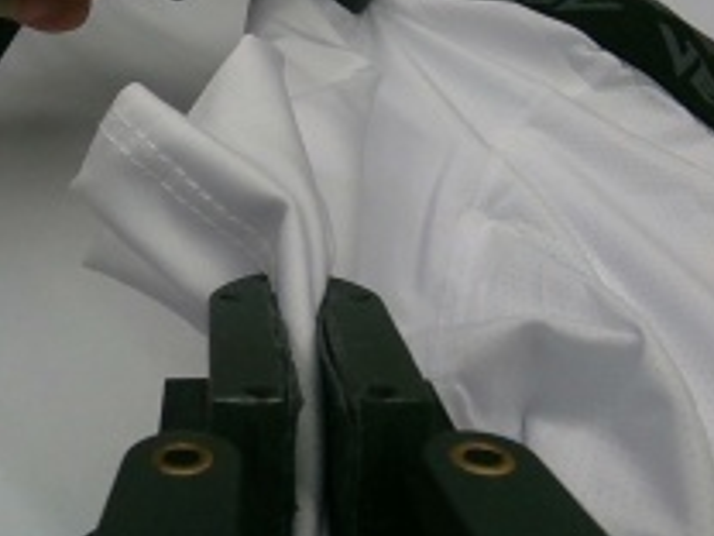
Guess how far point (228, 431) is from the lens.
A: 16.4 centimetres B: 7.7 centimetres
B
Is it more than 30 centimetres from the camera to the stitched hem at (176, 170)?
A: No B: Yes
A
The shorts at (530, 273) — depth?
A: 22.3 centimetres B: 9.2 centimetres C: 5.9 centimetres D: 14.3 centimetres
A
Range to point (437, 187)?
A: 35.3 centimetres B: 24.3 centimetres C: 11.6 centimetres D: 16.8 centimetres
B
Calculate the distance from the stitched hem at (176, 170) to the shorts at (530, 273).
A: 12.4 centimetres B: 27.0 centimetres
A
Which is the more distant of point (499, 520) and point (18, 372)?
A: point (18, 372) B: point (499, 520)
A
